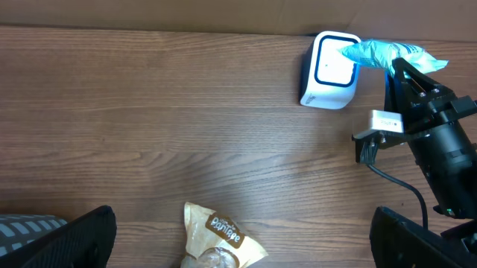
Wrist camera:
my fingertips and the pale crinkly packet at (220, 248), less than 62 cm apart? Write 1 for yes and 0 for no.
1

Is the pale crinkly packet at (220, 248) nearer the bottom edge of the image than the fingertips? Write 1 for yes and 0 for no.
1

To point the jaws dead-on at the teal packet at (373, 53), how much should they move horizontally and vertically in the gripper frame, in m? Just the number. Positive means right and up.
[0.190, 0.027]

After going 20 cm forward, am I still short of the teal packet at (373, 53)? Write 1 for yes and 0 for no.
1

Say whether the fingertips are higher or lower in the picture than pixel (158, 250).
higher

